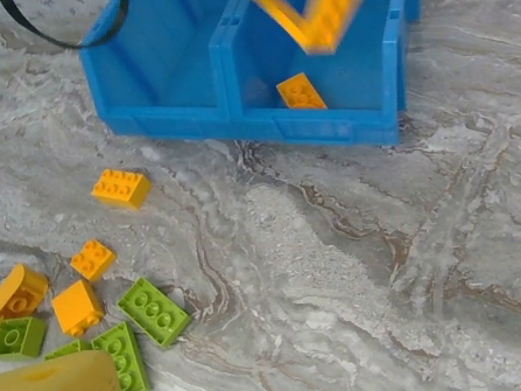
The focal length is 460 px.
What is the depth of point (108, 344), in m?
0.376
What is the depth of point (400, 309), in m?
0.355
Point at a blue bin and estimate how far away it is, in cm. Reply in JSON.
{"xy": [196, 63], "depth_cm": 55.6}
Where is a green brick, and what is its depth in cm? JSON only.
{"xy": [146, 305], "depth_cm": 39.0}
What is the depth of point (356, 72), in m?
0.494
